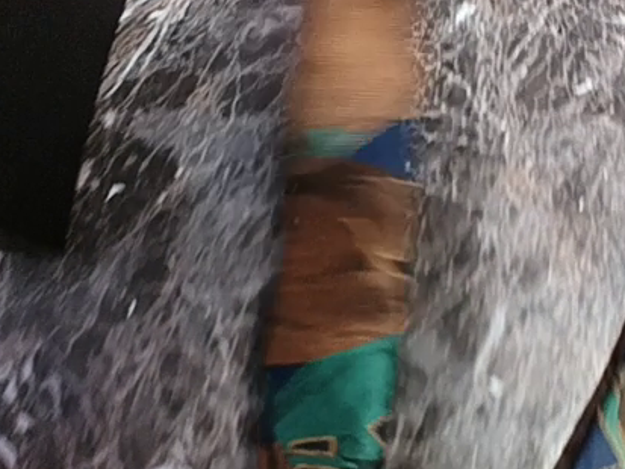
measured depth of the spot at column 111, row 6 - 156 mm.
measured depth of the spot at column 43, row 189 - 134 mm.
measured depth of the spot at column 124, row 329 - 135 mm.
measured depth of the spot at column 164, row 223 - 140 mm.
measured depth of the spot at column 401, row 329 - 119 mm.
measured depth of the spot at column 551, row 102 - 128 mm.
